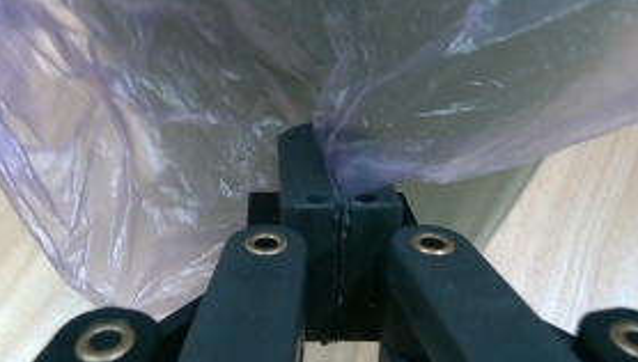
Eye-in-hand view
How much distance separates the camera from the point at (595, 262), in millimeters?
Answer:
208
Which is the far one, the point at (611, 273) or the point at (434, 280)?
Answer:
point at (611, 273)
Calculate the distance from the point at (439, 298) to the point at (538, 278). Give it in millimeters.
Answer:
158
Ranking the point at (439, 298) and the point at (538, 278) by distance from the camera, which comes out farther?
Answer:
point at (538, 278)
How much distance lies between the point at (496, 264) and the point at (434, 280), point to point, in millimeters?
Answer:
151
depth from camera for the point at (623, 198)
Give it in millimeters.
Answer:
228
